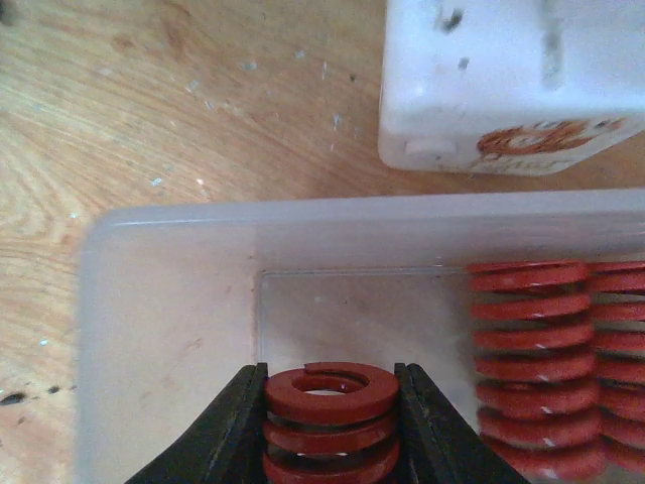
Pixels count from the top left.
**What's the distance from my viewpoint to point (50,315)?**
13.8 centimetres

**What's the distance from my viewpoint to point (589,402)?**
9.1 centimetres

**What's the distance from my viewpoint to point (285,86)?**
13.5 centimetres

